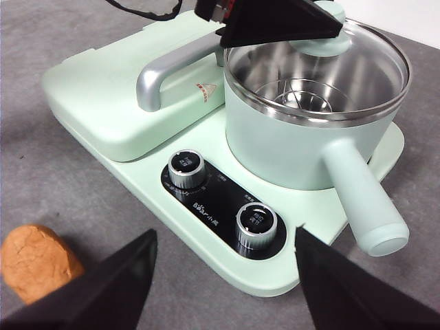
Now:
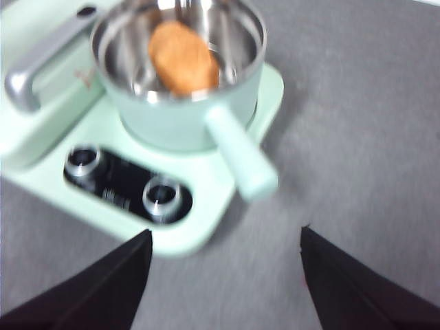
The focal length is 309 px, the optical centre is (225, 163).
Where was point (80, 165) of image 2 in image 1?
[180, 171]
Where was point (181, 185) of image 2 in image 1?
[278, 220]
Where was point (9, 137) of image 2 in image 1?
[125, 127]
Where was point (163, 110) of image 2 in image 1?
[286, 130]
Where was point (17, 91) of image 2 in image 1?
[147, 85]
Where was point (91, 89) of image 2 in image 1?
[206, 103]
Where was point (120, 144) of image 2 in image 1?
[220, 160]
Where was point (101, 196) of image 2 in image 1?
[191, 207]
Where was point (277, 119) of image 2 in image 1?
[384, 178]
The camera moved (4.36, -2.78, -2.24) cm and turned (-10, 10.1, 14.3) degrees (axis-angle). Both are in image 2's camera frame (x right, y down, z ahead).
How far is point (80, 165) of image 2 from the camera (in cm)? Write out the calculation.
Same point in image 1: (180, 171)
Lens distortion: small
With the camera's turn undone = (180, 171) rotated by (10, -10.1, -14.3) degrees = (119, 135)
Shift in x = 119 - 80 = 39 px
Pixels from centre = 119 - 225 = -106 px
Depth = (focal length * move right - pixels from centre * move ahead) / shift = (309 * 4.36 - (-106) * (-2.24)) / 39 = (1347.24 - 237.44) / 39 = 1109.8 / 39 = 28.5 cm
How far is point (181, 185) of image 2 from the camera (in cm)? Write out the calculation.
Same point in image 1: (278, 220)
Lens distortion: small
With the camera's turn undone = (278, 220) rotated by (10, -10.1, -14.3) degrees = (228, 158)
Shift in x = 228 - 181 = 47 px
Pixels from centre = 228 - 225 = 3 px
Depth = (focal length * move right - pixels from centre * move ahead) / shift = (309 * 4.36 - 3 * (-2.24)) / 47 = (1347.24 - (-6.72)) / 47 = 1353.96 / 47 = 28.8 cm
